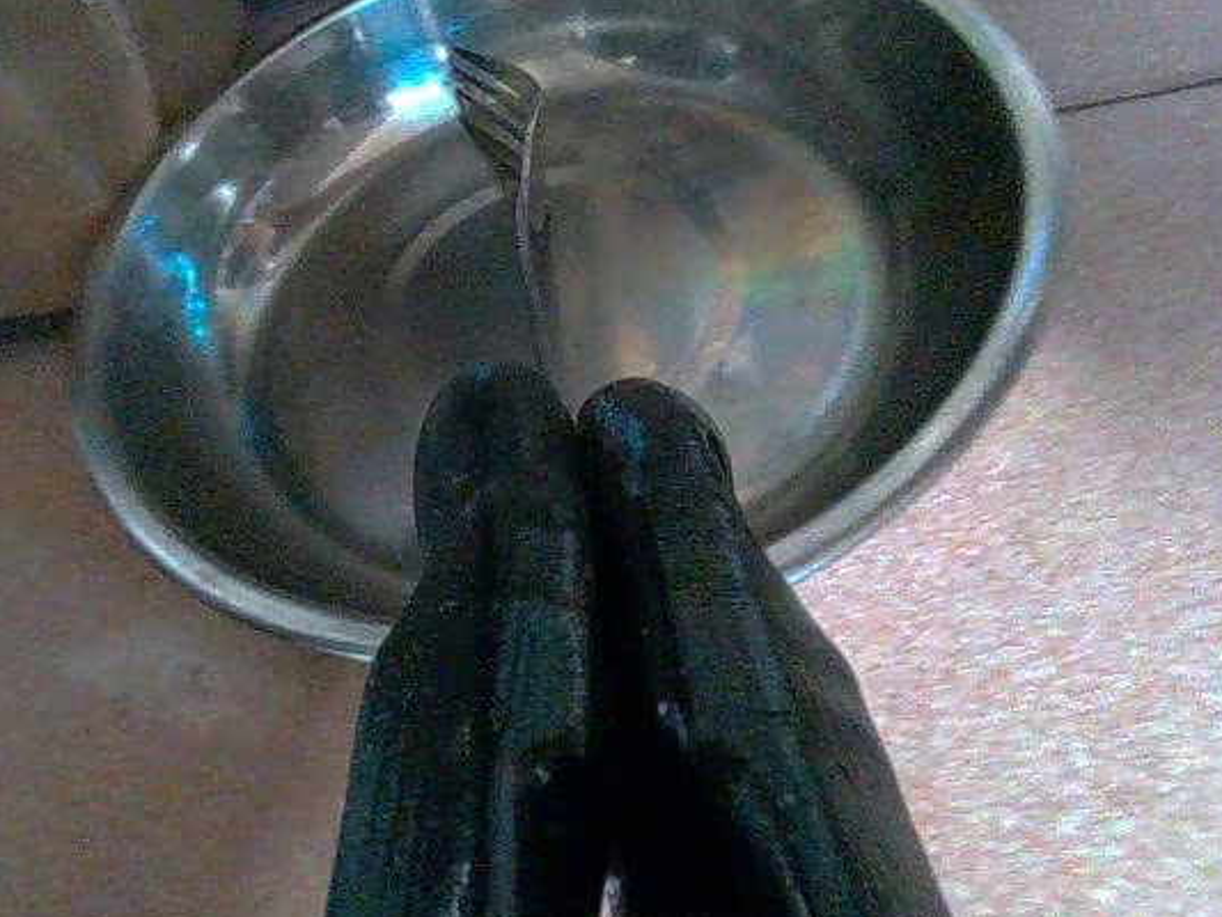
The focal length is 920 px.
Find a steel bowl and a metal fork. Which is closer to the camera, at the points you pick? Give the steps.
Steel bowl: pixel (876, 216), depth ≈ 17.3 cm
Metal fork: pixel (505, 147), depth ≈ 20.5 cm
Depths: 17.3 < 20.5
Closer to the camera: steel bowl
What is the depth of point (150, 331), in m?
0.176
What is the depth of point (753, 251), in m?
0.179
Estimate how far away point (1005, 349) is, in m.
0.123
